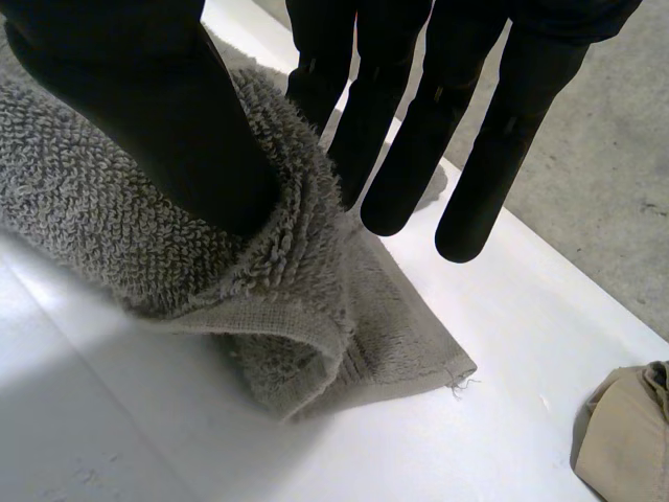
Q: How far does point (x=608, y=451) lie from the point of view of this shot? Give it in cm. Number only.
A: 20.0
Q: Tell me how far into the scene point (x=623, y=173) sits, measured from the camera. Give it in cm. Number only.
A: 48.7
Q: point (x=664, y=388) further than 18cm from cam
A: yes
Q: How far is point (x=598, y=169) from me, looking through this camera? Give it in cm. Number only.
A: 49.9
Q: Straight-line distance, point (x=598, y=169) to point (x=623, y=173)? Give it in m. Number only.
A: 0.026
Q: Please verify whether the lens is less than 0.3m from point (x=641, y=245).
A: no
